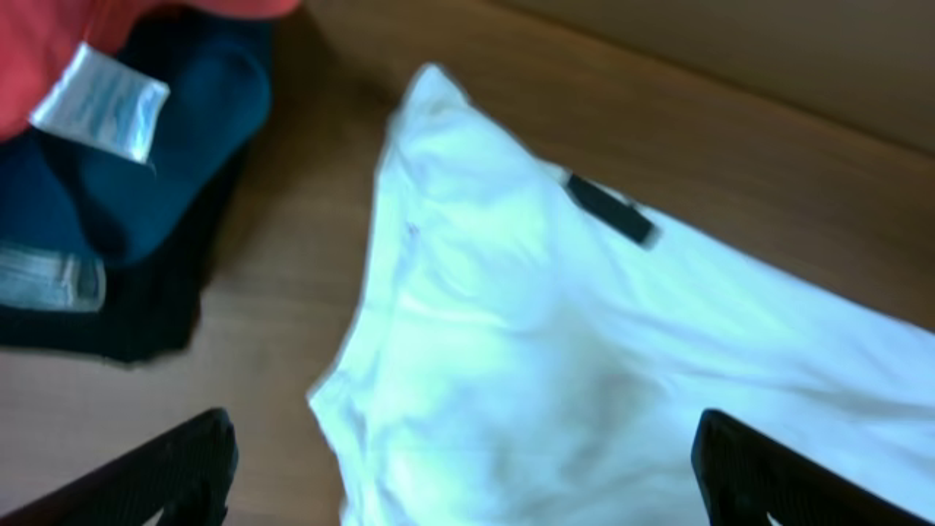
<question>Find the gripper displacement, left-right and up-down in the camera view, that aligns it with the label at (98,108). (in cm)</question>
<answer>14.1 centimeters to the left and 4.6 centimeters up.</answer>
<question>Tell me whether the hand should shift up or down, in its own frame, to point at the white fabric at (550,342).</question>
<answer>Go down.</answer>
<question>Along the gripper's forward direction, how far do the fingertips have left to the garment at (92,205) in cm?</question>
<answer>Approximately 12.0 centimeters.</answer>
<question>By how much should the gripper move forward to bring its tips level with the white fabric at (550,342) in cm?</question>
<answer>Estimated 21.2 centimeters.</answer>
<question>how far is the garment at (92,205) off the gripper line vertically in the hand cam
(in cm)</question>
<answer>Should be 0.7 centimeters up.</answer>
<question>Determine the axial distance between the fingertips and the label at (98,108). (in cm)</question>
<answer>11.7 centimeters or so.</answer>
